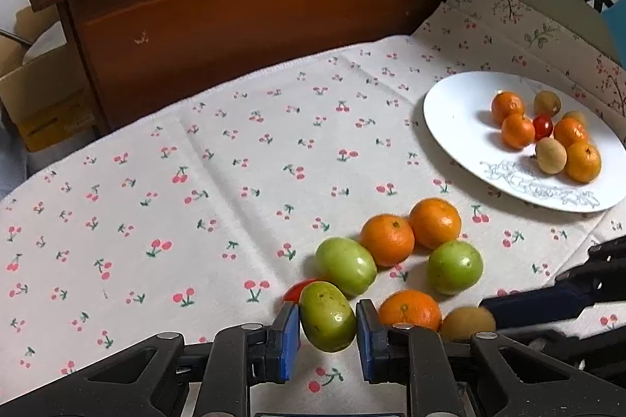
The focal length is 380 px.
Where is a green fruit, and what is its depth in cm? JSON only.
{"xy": [326, 316], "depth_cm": 14.7}
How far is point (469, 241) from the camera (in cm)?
23.6
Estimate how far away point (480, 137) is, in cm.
30.4
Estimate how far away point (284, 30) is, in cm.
37.9
